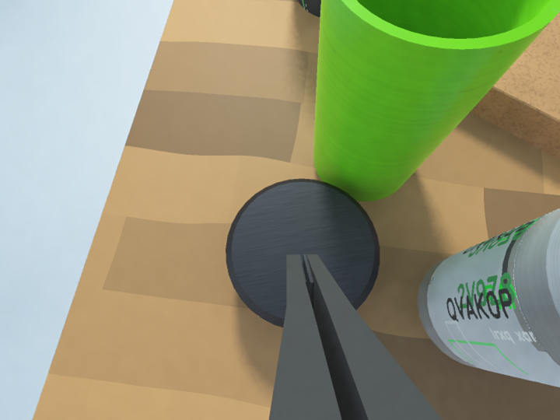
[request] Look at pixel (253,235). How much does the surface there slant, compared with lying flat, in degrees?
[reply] Approx. 0 degrees.
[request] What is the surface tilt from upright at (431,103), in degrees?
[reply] Approx. 2 degrees.
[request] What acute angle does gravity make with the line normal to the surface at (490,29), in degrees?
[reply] Approx. 88 degrees.
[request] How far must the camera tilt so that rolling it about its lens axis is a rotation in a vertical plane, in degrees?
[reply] Approx. 70 degrees.
